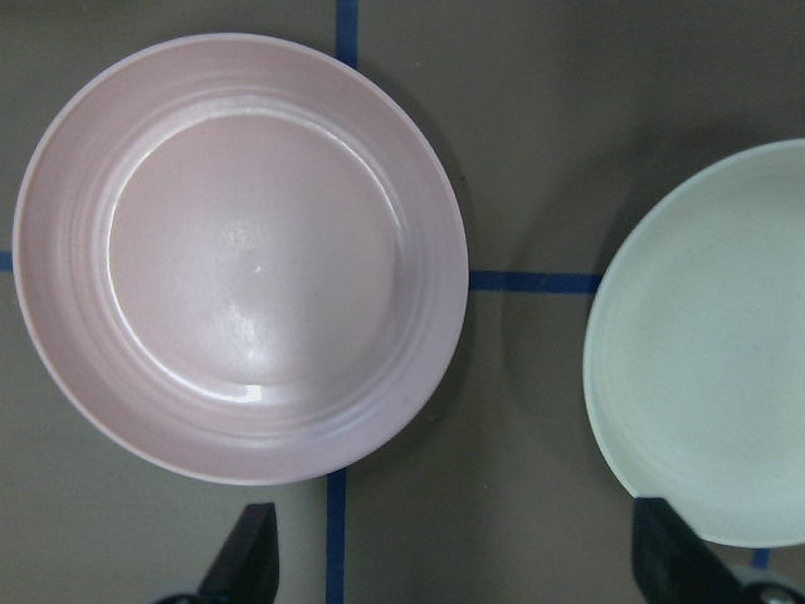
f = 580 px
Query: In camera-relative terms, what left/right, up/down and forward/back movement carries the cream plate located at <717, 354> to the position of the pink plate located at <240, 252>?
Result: left 23.8 cm, then up 5.1 cm, then back 1.7 cm
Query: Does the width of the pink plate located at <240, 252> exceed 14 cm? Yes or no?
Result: yes
